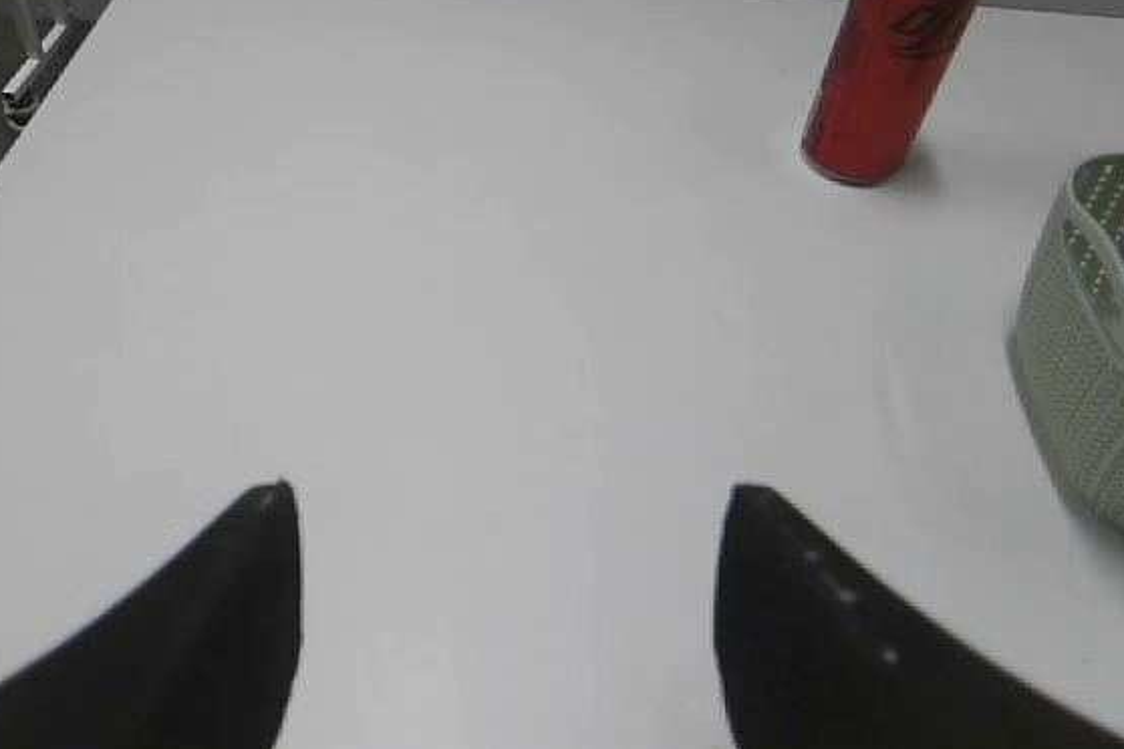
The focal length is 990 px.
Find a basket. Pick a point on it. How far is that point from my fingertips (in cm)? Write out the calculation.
Where the fingertips would meet: pixel (509, 565), depth ~ 12.0 cm
Basket: pixel (1070, 341), depth ~ 39.9 cm
Ahead = object depth - fingertip depth = 39.9 - 12.0 = 27.9 cm
Right of the fingertips ~ 22.9 cm
Down from the fingertips ~ -1.5 cm
Distance = sqrt(ahead**2 + right**2 + down**2) = sqrt(27.9**2 + 22.9**2 + (-1.5)**2) = 36.1 cm
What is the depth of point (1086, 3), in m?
0.678
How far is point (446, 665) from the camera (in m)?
0.355
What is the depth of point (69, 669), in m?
0.078
